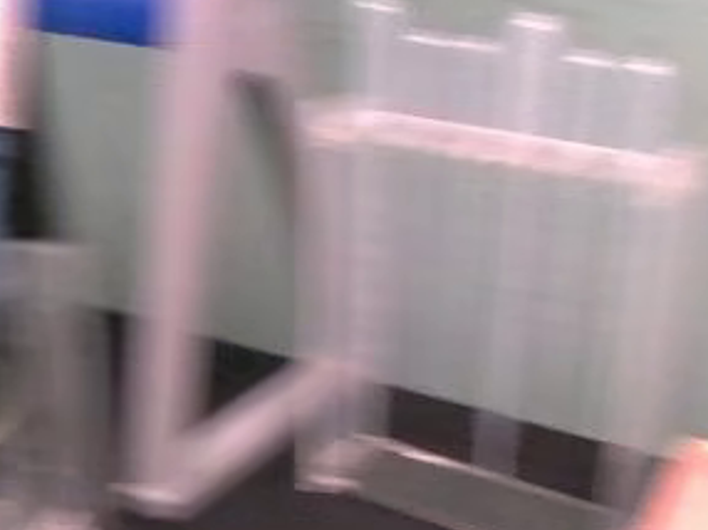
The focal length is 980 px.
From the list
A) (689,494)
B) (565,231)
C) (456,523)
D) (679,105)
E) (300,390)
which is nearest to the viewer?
(689,494)

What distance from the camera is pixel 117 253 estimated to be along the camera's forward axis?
3.476 ft

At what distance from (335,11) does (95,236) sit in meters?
0.383

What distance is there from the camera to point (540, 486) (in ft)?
1.571

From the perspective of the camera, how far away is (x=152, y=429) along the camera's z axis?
448 millimetres

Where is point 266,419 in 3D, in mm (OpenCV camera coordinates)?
(-46, 83, 526)

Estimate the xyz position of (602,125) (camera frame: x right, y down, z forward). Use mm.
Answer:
(98, -55, 380)

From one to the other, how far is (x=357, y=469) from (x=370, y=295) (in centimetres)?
9.2

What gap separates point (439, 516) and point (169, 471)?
12.6 cm

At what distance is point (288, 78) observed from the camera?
470 mm

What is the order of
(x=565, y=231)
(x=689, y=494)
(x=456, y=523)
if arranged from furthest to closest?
1. (x=565, y=231)
2. (x=456, y=523)
3. (x=689, y=494)

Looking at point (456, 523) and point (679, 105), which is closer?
point (456, 523)

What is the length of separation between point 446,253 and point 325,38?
0.704ft

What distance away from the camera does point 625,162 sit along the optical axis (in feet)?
1.193

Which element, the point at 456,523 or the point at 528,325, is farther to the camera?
the point at 528,325

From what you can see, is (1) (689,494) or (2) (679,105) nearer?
(1) (689,494)

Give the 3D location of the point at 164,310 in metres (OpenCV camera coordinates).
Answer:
(-0.082, 0.021, 0.437)

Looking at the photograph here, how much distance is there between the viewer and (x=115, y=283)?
1076mm

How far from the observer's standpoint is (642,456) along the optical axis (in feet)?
1.352

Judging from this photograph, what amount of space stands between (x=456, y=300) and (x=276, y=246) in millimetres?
193

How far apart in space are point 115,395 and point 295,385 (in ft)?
0.361

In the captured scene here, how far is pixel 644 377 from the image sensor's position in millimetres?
392

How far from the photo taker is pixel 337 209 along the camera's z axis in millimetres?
430
